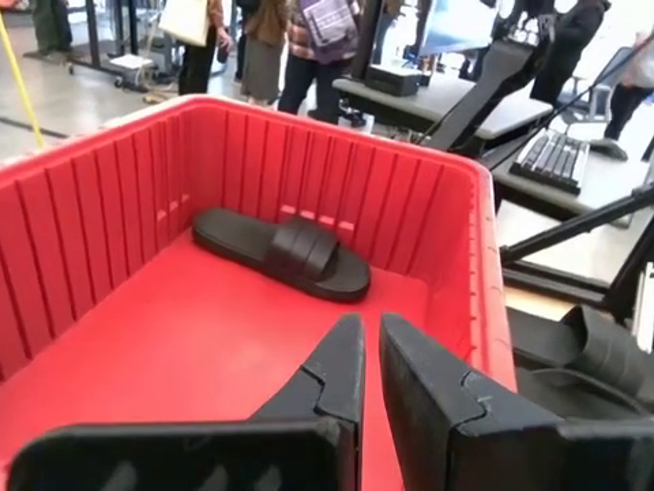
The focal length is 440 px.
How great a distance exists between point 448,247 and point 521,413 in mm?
515

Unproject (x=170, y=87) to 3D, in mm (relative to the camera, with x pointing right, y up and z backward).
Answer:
(-1395, 1408, -3952)

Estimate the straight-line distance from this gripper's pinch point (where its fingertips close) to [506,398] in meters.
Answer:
0.05

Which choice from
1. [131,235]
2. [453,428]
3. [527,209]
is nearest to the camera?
[453,428]

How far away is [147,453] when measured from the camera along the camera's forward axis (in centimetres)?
3.5

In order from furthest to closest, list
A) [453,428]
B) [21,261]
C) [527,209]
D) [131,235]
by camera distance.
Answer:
1. [527,209]
2. [131,235]
3. [21,261]
4. [453,428]

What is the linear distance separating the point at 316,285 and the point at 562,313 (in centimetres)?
40.3

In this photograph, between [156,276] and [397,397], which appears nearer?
[397,397]

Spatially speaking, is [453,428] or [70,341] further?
[70,341]

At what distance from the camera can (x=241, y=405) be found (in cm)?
43.4

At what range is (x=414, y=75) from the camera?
1210 millimetres

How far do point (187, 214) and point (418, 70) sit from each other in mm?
894

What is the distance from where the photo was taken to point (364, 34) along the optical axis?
3.988 feet

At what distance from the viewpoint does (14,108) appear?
305.2cm

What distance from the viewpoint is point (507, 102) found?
1301mm

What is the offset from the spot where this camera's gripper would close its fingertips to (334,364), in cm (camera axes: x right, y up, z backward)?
(-1.0, 0.0, 3.4)

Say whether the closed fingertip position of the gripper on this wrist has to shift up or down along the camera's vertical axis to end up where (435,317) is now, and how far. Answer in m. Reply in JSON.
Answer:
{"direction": "down", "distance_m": 0.060}

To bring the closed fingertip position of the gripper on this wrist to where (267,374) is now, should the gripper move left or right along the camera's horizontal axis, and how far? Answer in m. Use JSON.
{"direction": "left", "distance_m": 0.074}

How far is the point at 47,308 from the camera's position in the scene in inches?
16.86

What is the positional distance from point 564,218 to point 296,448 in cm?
103.2

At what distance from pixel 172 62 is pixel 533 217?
393.2cm

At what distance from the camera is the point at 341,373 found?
0.237 ft

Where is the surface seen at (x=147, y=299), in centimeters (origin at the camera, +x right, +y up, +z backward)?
(-21.6, -6.5, -53.2)

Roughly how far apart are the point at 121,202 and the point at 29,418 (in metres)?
0.24

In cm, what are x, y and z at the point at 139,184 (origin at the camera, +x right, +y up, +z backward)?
(-22.8, 7.4, -53.8)

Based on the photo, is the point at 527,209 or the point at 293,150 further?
the point at 527,209

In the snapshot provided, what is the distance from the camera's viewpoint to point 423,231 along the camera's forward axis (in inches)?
24.61
